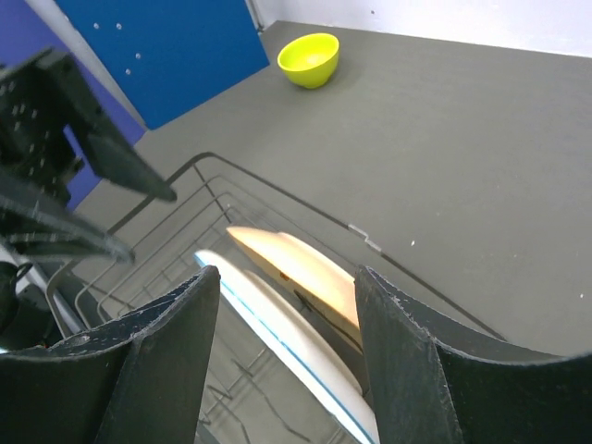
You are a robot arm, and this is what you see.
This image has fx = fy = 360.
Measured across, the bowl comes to 11 centimeters.
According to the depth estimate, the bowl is 68 centimeters from the camera.
